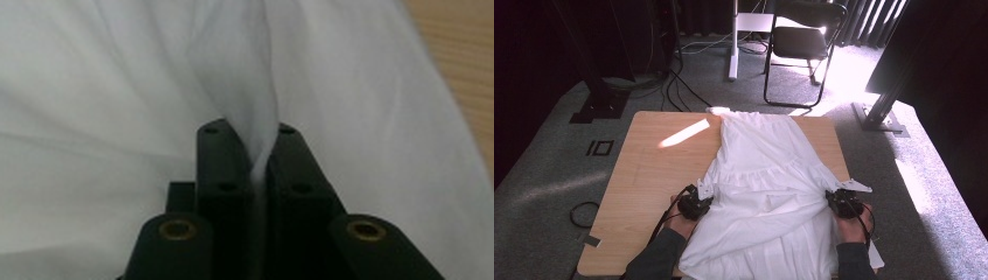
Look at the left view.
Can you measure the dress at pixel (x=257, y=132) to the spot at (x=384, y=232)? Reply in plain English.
Straight-line distance, the dress at pixel (x=257, y=132) to the spot at (x=384, y=232): 38 mm.
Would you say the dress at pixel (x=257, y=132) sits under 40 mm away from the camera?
No.
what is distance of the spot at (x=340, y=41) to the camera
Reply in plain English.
The spot at (x=340, y=41) appears at a camera distance of 186 mm.
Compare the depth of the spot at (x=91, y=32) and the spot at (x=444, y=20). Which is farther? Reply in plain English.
Between the spot at (x=91, y=32) and the spot at (x=444, y=20), the more distant from the lens is the spot at (x=444, y=20).
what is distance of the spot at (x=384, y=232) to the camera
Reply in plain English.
The picture puts the spot at (x=384, y=232) at a depth of 74 mm.
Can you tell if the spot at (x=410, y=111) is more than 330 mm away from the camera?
No.
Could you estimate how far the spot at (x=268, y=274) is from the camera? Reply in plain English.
The camera's distance to the spot at (x=268, y=274) comes out to 84 mm.
